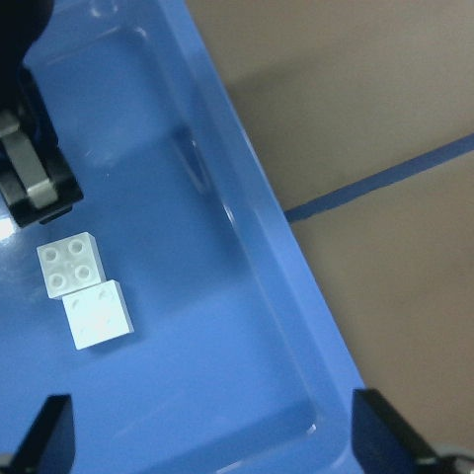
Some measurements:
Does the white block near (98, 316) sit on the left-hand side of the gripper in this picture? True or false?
True.
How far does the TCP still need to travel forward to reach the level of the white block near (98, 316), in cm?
Roughly 10.1 centimetres.
